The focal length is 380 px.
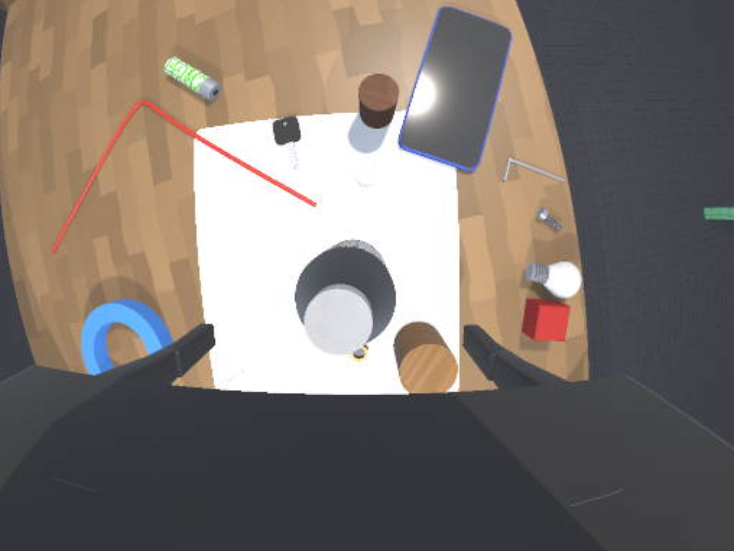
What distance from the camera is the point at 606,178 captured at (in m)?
1.214

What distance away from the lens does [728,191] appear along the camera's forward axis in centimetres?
120.9

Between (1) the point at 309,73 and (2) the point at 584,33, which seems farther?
(2) the point at 584,33

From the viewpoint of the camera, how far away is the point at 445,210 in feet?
1.093

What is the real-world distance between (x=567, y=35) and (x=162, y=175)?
1.519 meters

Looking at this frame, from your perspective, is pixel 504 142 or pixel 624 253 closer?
pixel 504 142

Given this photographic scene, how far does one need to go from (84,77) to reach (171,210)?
0.212 meters

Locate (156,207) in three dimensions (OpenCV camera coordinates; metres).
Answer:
(-0.206, -0.066, 0.332)

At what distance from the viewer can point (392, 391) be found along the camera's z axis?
1.166 feet

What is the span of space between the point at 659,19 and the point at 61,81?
2.109 metres

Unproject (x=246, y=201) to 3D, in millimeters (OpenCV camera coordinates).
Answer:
(-110, -67, 332)

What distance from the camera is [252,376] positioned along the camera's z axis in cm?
35.4

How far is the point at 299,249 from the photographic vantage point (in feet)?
1.108

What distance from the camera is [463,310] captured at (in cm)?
34.5

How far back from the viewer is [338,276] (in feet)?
0.620

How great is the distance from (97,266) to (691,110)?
6.770ft

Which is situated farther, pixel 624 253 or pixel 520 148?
pixel 624 253
